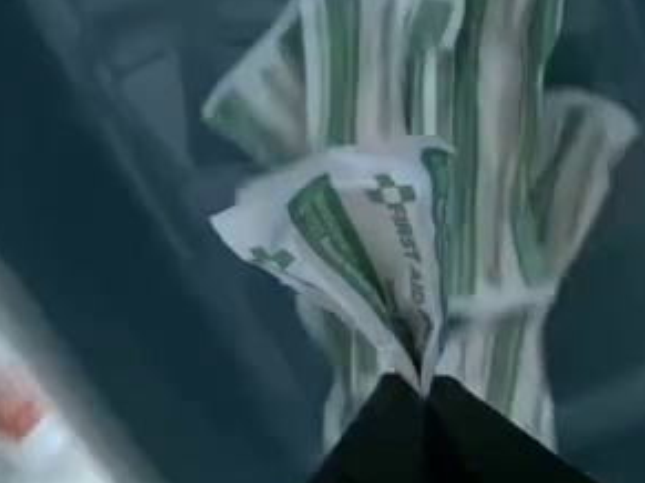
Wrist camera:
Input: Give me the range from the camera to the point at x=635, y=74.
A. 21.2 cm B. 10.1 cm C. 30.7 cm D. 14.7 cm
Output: D
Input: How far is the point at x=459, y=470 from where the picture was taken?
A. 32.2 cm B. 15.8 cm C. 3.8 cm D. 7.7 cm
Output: D
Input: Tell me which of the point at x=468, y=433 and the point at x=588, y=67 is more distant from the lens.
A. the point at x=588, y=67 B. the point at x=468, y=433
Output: A
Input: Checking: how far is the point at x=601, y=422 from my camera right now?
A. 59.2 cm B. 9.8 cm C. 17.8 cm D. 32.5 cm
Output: C
